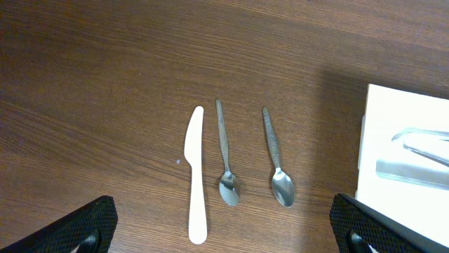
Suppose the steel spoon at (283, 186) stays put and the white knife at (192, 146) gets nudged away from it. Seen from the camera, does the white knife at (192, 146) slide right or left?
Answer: Left
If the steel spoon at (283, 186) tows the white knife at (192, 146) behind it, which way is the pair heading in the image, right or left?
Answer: Right
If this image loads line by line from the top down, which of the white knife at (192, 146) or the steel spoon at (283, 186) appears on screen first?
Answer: The white knife
